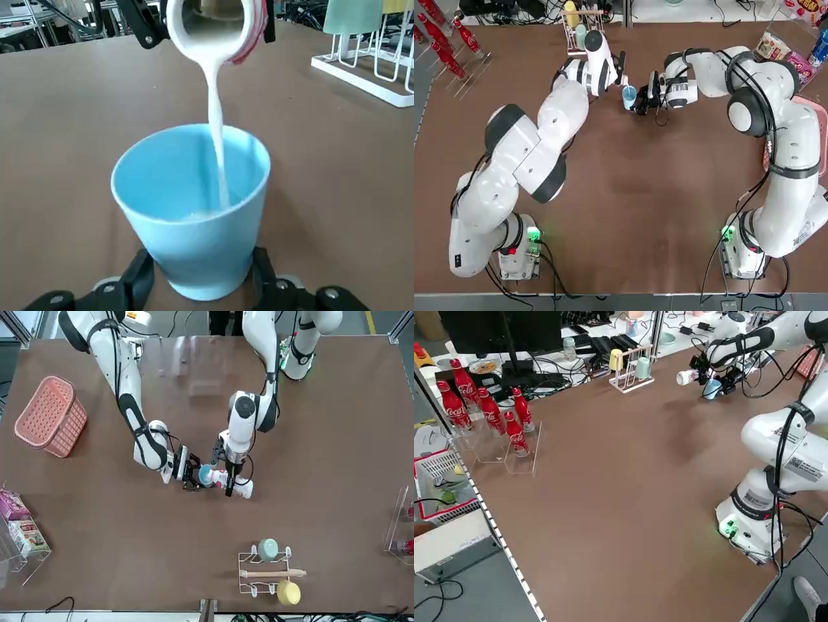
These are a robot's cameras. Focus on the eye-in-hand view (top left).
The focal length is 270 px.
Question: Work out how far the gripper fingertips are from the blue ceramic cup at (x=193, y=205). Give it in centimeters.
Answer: 3.8cm in a straight line.

